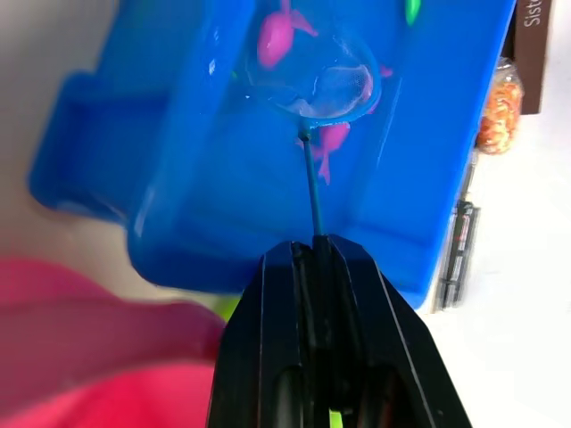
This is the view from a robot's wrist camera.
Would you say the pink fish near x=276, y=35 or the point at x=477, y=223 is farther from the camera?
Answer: That's the point at x=477, y=223.
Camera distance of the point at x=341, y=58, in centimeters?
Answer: Its depth is about 16.5 centimeters.
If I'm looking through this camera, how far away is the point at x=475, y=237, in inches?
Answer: Roughly 19.6 inches from the viewpoint.
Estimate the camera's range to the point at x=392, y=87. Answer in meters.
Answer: Maybe 0.222 meters.
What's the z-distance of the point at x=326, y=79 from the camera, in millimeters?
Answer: I'd estimate 164 millimeters.
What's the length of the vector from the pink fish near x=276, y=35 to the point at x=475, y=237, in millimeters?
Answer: Somewhere around 458 millimeters.
